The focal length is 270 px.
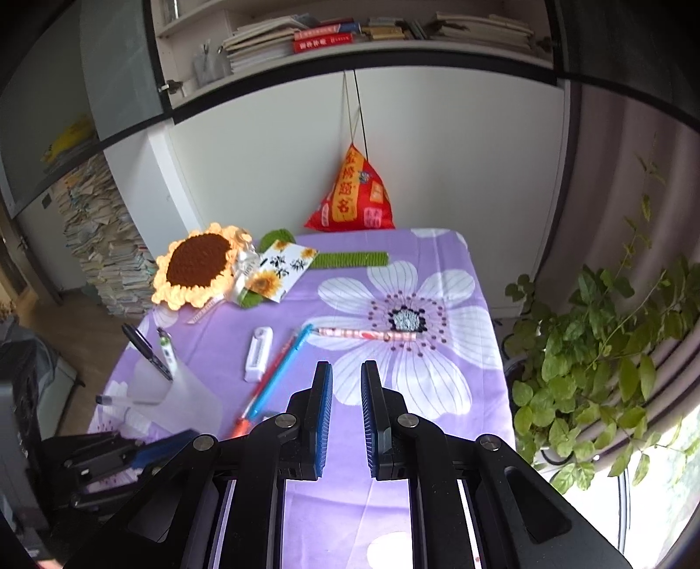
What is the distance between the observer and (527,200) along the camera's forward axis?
1.914ft

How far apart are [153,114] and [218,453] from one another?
0.832m

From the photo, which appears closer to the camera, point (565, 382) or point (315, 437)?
point (315, 437)

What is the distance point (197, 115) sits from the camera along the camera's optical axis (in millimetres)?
498

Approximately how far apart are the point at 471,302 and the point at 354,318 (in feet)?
0.523

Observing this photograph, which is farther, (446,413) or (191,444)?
(446,413)

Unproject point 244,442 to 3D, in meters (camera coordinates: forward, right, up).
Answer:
(0.070, -0.032, -0.044)

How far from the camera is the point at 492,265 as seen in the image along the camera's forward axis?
75.4 cm

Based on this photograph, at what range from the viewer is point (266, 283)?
38.6 cm

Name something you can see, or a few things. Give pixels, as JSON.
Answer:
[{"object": "potted plant", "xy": [603, 350]}]

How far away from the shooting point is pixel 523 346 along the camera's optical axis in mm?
502

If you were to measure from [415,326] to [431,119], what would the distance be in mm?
480

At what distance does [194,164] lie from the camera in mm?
600

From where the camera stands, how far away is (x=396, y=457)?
69mm

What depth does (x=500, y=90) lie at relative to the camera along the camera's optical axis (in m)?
0.399

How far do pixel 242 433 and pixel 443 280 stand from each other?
1.075ft

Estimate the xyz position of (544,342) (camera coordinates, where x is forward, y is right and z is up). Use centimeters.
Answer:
(40.9, 37.5, -8.3)
